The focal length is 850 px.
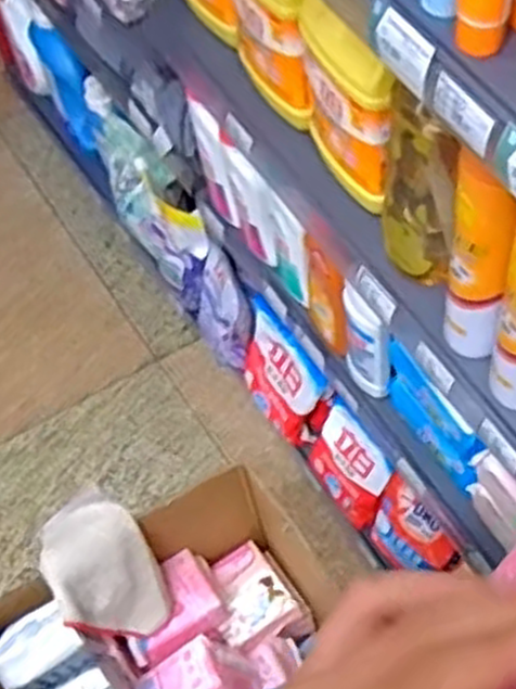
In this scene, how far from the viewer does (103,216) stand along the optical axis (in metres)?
2.099

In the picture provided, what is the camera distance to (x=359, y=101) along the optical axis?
843 mm

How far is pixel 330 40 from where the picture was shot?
84.9 cm

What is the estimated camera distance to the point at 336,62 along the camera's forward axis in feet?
2.784

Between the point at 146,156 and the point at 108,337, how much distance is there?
455 millimetres

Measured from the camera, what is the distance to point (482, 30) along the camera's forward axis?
0.572 metres

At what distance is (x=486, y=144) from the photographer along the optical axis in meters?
0.575

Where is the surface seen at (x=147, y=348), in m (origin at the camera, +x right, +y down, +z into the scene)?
(-0.226, 0.020, 1.901)

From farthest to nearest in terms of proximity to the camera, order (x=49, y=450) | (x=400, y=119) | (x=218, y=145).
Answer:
(x=49, y=450)
(x=218, y=145)
(x=400, y=119)

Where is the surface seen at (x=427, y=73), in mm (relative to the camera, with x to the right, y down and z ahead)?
(119, -182, 602)

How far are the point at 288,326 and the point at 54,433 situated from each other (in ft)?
2.123

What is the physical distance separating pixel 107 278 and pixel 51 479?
19.08 inches

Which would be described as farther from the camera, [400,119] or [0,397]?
[0,397]

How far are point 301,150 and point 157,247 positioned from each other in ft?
2.364

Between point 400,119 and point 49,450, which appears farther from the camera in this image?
point 49,450

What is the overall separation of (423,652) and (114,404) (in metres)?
1.652

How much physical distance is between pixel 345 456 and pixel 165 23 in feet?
2.282

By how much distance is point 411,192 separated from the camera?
0.820 meters

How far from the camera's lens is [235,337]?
1613 millimetres

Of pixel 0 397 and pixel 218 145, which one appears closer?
pixel 218 145

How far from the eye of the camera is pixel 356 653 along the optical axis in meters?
0.219

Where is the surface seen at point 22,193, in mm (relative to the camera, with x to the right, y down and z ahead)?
(-522, -326, 2143)

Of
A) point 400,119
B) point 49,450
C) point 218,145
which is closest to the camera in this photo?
point 400,119
